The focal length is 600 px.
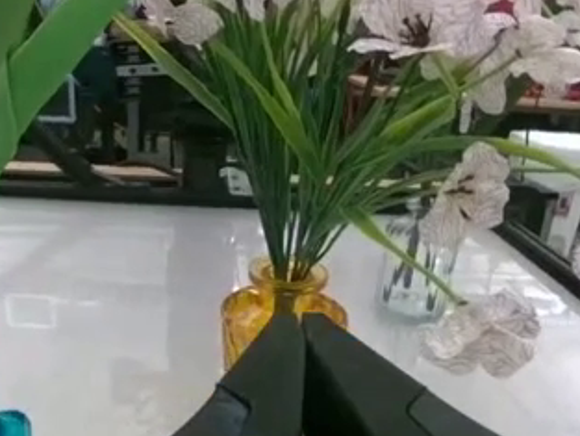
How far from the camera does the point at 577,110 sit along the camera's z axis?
3.280 metres

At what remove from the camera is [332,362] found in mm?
83

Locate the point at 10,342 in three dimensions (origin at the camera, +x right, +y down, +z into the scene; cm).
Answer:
(-20.3, 9.0, 41.6)

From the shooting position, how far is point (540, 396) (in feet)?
1.394

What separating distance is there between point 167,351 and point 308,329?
0.354 meters

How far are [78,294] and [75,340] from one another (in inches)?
3.04

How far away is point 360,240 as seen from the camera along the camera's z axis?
2.229 ft

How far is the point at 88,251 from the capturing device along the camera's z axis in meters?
0.585

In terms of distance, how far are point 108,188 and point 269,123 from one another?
52.1 centimetres

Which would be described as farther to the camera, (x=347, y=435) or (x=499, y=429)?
(x=499, y=429)

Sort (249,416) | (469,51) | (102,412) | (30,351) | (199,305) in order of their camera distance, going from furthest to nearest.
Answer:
1. (199,305)
2. (30,351)
3. (102,412)
4. (469,51)
5. (249,416)

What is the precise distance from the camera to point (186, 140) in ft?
2.399

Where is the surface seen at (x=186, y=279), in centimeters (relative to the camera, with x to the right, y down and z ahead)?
(-9.7, 5.7, 54.6)

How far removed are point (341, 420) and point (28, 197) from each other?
72.8cm

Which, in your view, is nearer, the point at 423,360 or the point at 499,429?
the point at 499,429

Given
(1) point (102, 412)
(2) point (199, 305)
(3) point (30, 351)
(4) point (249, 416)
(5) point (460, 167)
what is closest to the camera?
(4) point (249, 416)

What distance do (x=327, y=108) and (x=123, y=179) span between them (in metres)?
0.579

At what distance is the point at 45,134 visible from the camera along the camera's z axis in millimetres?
700

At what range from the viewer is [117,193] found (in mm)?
734

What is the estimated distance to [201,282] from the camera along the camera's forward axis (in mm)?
541

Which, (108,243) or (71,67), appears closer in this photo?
(71,67)

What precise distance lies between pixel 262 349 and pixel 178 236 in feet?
1.878

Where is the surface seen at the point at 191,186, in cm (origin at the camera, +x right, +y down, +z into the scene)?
(-12.6, -3.9, 75.2)
